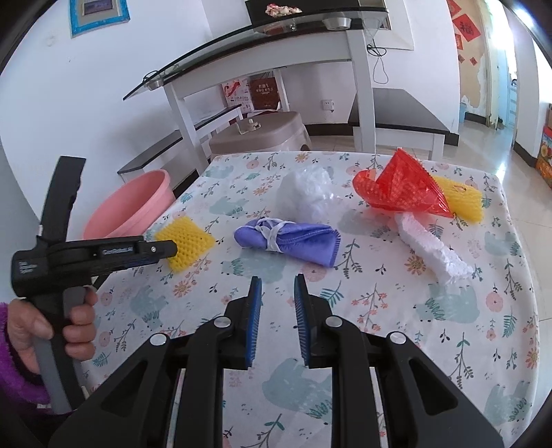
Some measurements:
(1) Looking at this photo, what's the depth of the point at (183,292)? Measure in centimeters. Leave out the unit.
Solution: 19.5
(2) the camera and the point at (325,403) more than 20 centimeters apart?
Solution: no
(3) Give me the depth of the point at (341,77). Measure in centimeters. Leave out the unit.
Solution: 126.9
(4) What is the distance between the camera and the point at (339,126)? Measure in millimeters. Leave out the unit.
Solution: 1574
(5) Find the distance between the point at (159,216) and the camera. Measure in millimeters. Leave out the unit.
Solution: 309
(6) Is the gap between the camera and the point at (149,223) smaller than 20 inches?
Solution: yes
